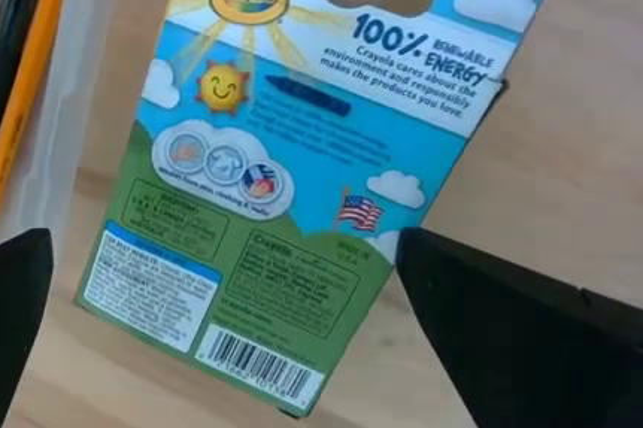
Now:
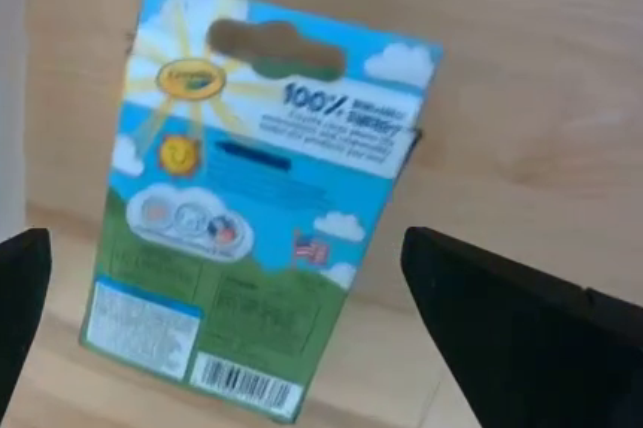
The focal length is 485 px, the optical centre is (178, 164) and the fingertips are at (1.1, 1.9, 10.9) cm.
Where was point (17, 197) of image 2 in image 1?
[78, 147]
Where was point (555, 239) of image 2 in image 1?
out of view
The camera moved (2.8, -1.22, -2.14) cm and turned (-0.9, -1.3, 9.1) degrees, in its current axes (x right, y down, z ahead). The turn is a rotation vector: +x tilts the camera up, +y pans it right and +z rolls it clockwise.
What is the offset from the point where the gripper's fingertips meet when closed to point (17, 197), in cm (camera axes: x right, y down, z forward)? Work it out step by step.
In image 1: (78, 147)
Lens distortion: small
Without the rotation = (78, 147) rotated by (0.9, 1.3, -9.1) degrees = (87, 155)
Disparity in x = 87 - 17 = 70 px
Pixels from centre = 87 - 178 = -91 px
Depth = (focal length * move right - pixels from centre * move ahead) / disparity = (485 * 2.8 - (-91) * (-2.14)) / 70 = (1358 - 194.74) / 70 = 1163.26 / 70 = 16.6 cm
Right of the camera = (x - centre x) * depth / focal length = (17 - 178) * 16.6 / 485 = -5.5 cm
Down from the camera = (y - centre y) * depth / focal length = (197 - 164) * 16.6 / 485 = 1.1 cm
From the fingertips = (right, down, depth) - fingertips = (-5.5, 1.1, 16.6) - (1.1, 1.9, 10.9) = (-6.6, -0.8, 5.7) cm
Between the fingers? no
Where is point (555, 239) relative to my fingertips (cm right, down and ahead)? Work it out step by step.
In image 1: out of view, so can't triangulate
Depth: about 13.1 cm
Right of the camera = (x - centre x) * depth / focal length = (555 - 178) * 13.1 / 485 = 10.2 cm
Down from the camera = (y - centre y) * depth / focal length = (239 - 164) * 13.1 / 485 = 2.0 cm
From the fingertips = (right, down, depth) - fingertips = (10.2, 2.0, 13.1) - (1.1, 1.9, 10.9) = (9.1, 0.1, 2.2) cm
Between the fingers? no
